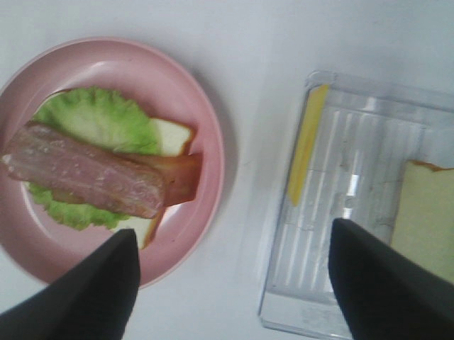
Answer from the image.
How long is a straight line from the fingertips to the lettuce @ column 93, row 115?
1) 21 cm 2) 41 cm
1
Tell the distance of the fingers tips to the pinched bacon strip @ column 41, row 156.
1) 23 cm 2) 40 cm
1
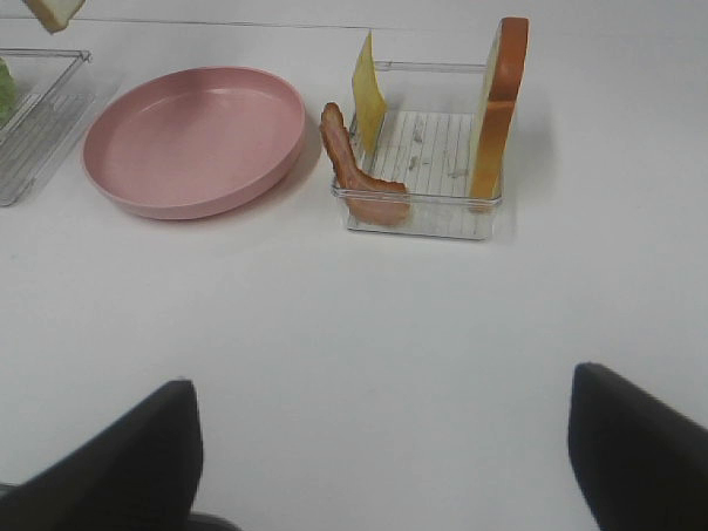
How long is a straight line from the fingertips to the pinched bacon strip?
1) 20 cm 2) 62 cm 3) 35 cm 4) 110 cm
3
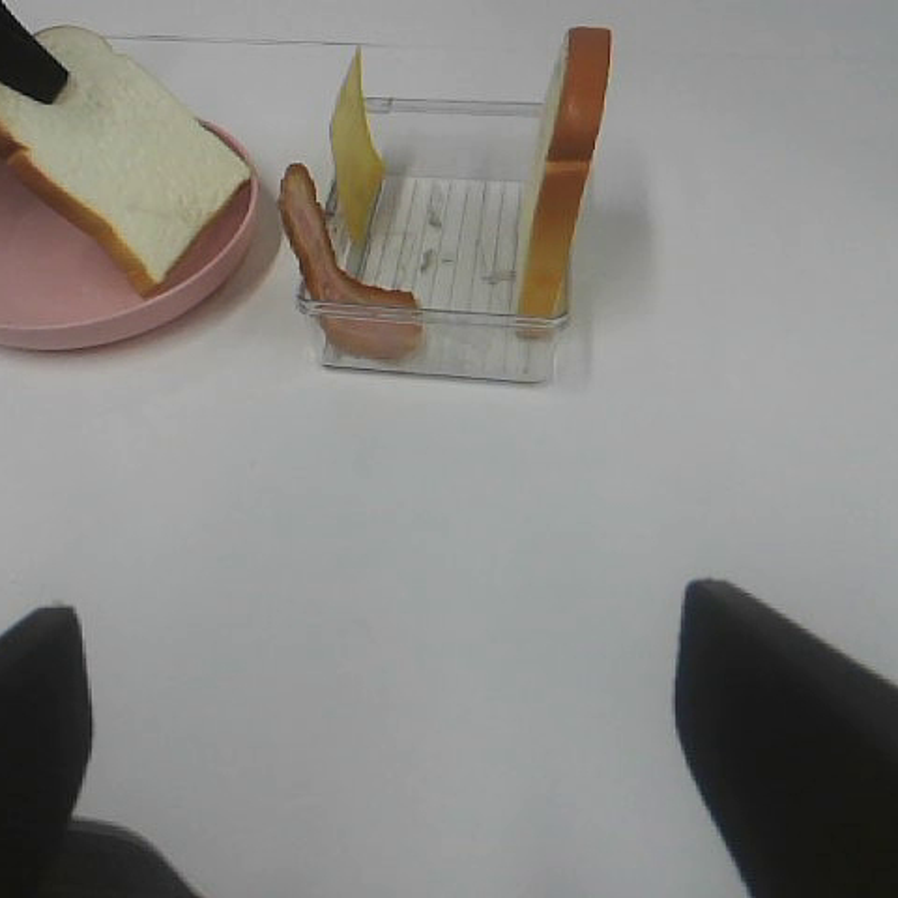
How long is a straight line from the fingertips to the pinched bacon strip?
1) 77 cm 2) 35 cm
2
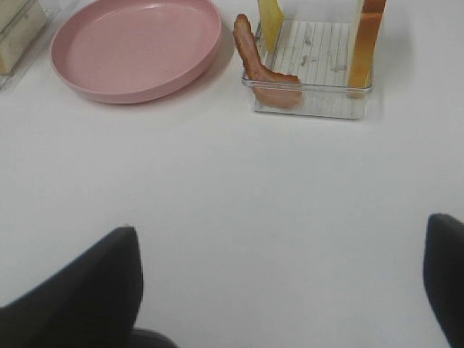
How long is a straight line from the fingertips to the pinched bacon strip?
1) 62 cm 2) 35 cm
2
